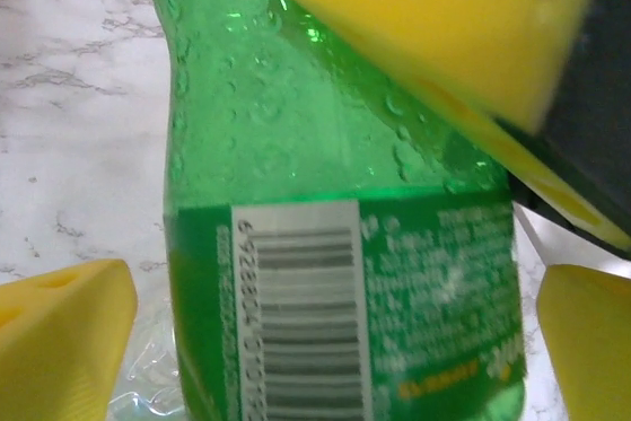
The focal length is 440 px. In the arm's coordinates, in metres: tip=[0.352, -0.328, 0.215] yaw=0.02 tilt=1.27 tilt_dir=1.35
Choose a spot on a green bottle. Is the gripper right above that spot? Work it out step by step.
Green bottle: at (344, 279)
Where the gripper would land: (335, 285)
Gap right in the picture ≈ -0.022 m, ignoring height (the point only appears right of the landing spot because of the viewpoint)
Gap up in the picture ≈ -0.014 m
Picture right, in the arm's axes = (cos(yaw), sin(yaw)) = (cos(0.02), sin(0.02)) = (1.000, 0.020)
Picture up, in the arm's axes = (-sin(yaw), cos(yaw)) = (-0.020, 1.000)
Move = gap right × picture right + gap up × picture up = -0.022 × (1.000, 0.020) + (-0.014) × (-0.020, 1.000) = (-0.022, -0.014) m
Goal = tip + move = (0.352, -0.328) + (-0.022, -0.014) = (0.330, -0.342) m
Length of the move = √((-0.022)² + (-0.014)²) = 0.026 m
Lined up (within 0.02 m)? 0.026 ≥ 0.02, so no
